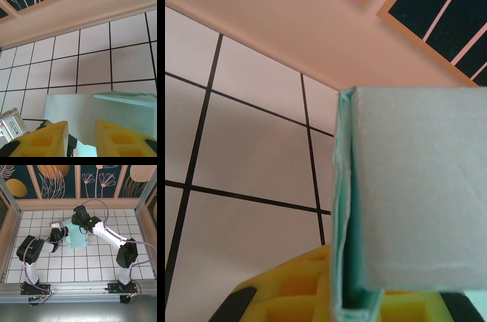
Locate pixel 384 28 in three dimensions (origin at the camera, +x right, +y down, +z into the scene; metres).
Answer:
(0.078, -0.176, 0.347)

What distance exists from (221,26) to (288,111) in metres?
0.131

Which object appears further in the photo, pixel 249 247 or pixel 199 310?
pixel 249 247

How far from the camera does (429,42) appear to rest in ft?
1.213

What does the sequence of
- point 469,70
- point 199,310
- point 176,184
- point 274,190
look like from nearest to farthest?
point 199,310, point 176,184, point 274,190, point 469,70

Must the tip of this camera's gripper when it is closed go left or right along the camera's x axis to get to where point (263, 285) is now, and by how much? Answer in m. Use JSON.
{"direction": "left", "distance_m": 0.021}

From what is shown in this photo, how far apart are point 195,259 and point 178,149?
0.076 metres

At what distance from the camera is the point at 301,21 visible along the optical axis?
32.8 cm

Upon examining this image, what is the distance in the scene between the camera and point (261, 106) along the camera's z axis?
26.1 cm

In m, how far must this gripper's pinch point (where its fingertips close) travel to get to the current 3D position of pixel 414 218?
0.062

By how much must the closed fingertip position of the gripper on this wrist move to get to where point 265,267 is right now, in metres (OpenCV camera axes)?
(-0.045, 0.033, 0.076)

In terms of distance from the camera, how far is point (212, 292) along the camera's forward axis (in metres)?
0.145

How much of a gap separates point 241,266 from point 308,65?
285 millimetres

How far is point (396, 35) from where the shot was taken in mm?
357

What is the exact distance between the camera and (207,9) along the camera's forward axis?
0.980ft

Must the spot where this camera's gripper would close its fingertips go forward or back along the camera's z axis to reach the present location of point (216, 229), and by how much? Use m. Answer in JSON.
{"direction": "forward", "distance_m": 0.073}

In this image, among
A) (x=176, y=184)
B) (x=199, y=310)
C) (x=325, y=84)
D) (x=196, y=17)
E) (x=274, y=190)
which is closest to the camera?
(x=199, y=310)

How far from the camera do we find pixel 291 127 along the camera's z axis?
0.267 m

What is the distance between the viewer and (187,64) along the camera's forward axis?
237 millimetres

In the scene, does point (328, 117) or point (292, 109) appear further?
point (328, 117)

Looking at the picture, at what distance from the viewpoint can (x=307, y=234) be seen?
0.662ft

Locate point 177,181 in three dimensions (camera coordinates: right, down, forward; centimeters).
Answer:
(-9.3, 1.3, 17.1)

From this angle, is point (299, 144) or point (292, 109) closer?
point (299, 144)

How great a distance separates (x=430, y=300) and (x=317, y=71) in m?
0.358

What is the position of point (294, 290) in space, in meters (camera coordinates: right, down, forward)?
(-0.008, 0.035, 0.072)

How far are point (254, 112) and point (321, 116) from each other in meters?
0.087

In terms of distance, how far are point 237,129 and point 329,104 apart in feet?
0.474
